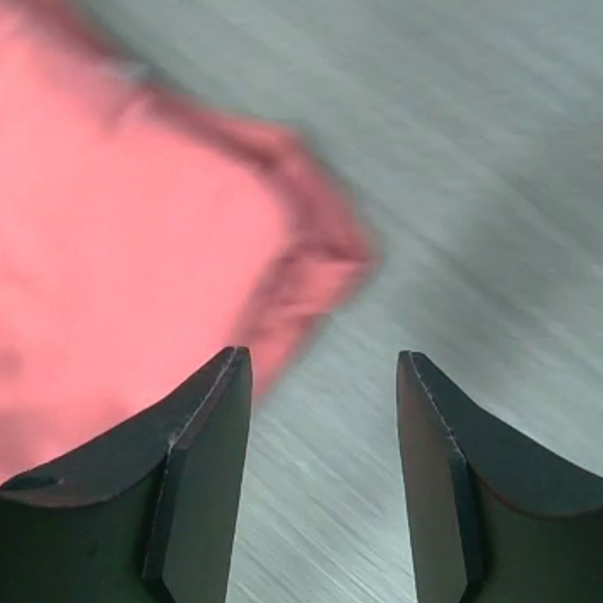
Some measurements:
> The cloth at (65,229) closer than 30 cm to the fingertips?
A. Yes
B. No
A
